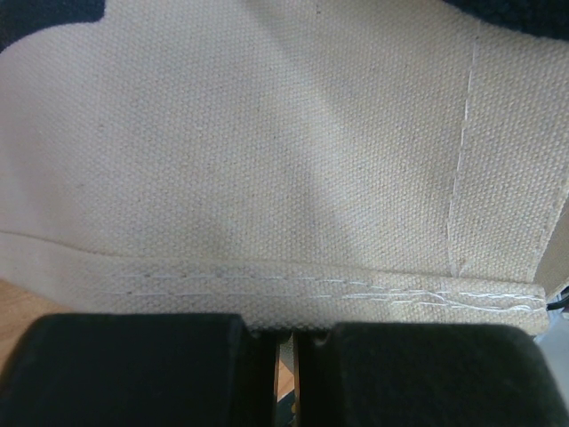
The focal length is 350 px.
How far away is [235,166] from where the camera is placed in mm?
63

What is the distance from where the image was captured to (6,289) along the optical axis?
0.167 metres

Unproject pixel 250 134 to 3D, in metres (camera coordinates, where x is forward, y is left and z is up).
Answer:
(0.063, 0.007, 0.015)

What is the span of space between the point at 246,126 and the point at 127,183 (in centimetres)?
2.3

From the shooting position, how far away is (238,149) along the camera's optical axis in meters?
0.063

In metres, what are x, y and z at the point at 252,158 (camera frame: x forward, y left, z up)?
(0.063, 0.007, 0.010)

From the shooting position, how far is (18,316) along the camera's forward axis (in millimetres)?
170

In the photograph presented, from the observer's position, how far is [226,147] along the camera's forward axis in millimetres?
62

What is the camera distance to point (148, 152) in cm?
6.1

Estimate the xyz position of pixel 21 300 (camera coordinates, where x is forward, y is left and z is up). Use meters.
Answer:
(0.170, 0.133, -0.042)

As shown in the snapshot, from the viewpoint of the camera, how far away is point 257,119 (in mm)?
63

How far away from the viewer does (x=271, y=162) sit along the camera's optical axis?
0.063 m

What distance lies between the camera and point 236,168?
0.205 ft
